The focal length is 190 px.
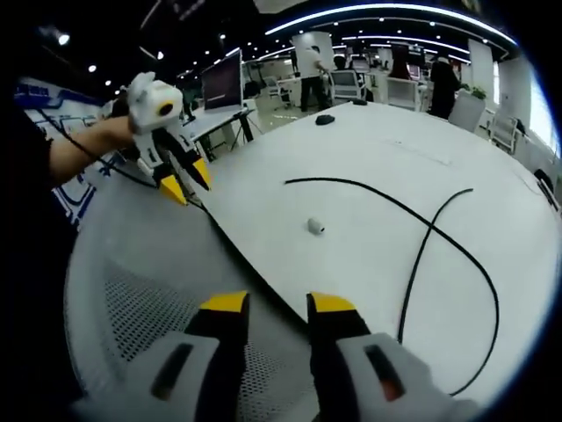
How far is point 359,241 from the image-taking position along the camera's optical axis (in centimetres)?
28.5

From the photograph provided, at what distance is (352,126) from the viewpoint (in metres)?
0.653

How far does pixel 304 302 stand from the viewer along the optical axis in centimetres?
23.4

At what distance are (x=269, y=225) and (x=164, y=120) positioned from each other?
259mm

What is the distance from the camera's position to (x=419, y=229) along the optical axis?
0.871ft

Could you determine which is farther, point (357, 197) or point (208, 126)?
point (208, 126)

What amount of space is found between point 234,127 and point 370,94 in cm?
236.2

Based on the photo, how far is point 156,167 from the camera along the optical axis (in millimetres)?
202

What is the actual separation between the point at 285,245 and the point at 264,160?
13.29 inches

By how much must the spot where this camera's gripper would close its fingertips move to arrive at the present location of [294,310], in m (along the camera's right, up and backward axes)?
(0.014, -0.070, -0.102)

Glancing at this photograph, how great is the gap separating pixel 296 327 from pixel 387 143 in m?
0.580

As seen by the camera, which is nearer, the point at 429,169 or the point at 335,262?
the point at 335,262

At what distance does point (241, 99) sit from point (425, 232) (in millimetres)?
668

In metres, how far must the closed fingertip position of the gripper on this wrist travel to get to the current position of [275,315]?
0.133

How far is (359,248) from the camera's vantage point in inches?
10.83

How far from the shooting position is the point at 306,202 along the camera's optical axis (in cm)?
37.9

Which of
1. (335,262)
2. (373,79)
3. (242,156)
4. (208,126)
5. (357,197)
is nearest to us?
(335,262)

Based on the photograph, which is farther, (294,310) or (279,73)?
(279,73)

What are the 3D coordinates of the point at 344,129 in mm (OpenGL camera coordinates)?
(243, 322, -633)

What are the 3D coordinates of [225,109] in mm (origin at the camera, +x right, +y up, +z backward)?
(-232, 429, -655)

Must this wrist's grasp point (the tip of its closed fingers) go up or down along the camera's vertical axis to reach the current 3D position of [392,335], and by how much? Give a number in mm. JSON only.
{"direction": "down", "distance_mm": 92}

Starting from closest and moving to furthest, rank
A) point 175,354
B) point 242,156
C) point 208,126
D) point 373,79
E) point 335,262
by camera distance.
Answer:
point 175,354 < point 335,262 < point 208,126 < point 242,156 < point 373,79

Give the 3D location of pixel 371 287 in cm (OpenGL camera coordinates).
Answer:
(12.6, -10.4, -22.4)

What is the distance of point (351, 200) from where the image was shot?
1.164 ft

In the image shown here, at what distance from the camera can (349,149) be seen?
51.1cm

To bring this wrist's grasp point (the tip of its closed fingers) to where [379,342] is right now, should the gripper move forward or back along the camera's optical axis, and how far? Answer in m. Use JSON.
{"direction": "back", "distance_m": 0.074}

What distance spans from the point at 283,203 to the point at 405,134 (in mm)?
565
